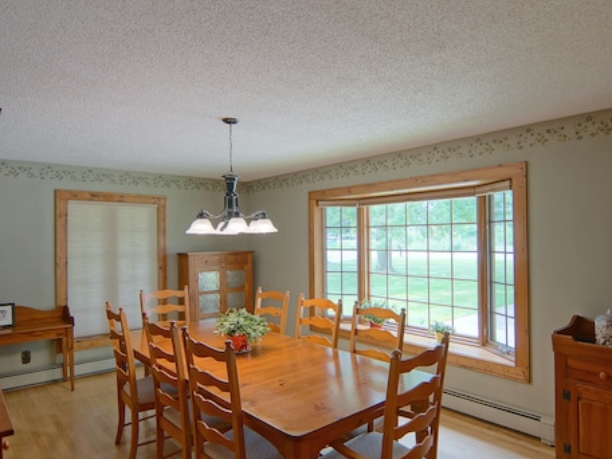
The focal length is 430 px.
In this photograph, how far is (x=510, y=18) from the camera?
1.51 m

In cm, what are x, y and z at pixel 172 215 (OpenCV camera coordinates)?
(-165, -18, 539)

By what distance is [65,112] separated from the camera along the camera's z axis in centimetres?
269

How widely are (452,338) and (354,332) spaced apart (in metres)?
1.35

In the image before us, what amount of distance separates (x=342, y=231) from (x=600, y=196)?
2.56 m

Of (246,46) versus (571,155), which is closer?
(246,46)

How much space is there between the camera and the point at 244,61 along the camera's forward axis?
1.90 m

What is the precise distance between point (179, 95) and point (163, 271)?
3.35m

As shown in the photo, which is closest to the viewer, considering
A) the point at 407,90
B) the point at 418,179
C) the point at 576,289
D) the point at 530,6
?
the point at 530,6

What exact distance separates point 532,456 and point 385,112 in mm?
2450

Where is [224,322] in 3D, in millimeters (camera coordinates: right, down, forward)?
(-527, 609, 2821)

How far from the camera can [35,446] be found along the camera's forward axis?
3.17 metres

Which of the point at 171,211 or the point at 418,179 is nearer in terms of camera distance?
the point at 418,179

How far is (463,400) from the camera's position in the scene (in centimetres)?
345

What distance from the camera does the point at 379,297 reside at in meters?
4.52

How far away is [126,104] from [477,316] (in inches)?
124

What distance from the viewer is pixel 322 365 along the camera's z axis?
99.2 inches

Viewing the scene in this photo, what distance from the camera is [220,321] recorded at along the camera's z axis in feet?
9.54

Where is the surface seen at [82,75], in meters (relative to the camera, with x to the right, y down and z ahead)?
(-1.07, -0.74, 2.09)

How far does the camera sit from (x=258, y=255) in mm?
5636

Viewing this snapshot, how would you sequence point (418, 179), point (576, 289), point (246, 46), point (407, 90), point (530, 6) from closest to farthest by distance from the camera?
point (530, 6), point (246, 46), point (407, 90), point (576, 289), point (418, 179)

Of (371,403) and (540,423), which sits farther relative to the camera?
(540,423)

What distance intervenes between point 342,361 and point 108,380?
3167 millimetres
